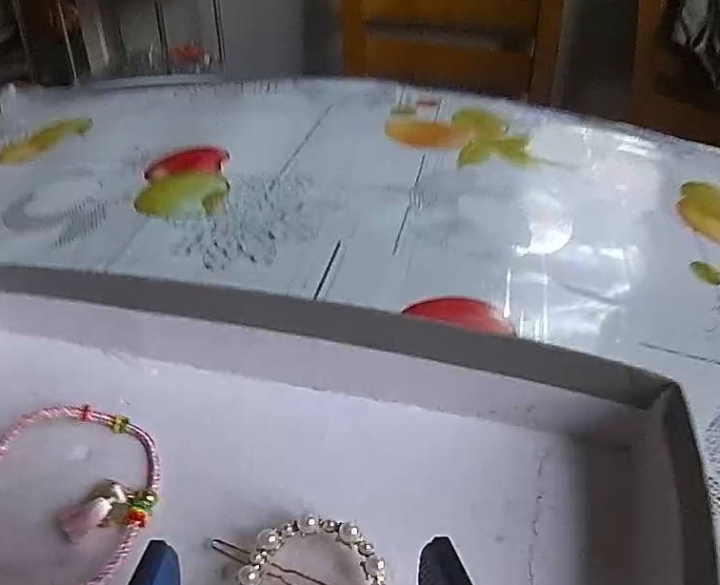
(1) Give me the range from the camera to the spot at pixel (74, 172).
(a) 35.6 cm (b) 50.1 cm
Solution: a
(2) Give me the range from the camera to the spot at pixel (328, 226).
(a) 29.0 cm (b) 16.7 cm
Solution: a
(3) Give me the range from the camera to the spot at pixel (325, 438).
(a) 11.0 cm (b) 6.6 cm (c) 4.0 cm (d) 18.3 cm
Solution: d
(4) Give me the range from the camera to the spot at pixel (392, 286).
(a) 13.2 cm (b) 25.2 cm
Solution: b
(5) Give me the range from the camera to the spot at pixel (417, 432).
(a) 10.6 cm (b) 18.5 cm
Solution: b
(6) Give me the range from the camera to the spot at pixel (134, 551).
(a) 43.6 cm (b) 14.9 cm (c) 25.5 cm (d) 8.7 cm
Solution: b
